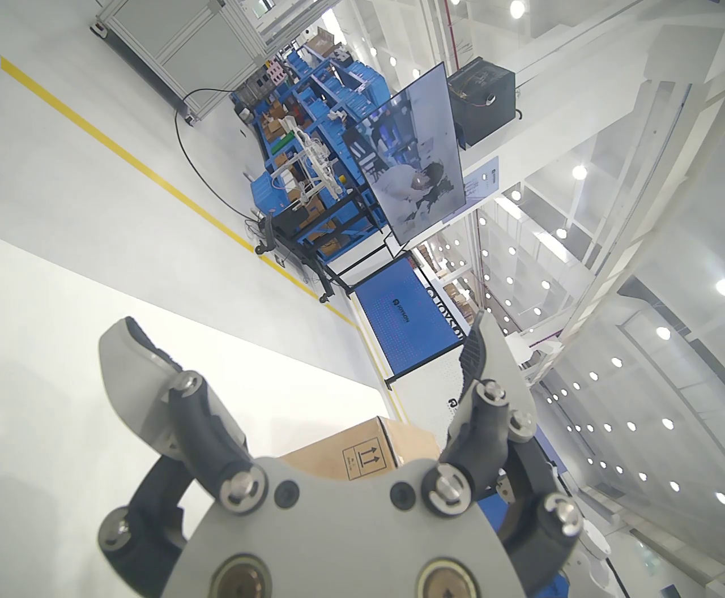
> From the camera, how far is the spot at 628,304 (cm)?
Looks like 443.4 cm.
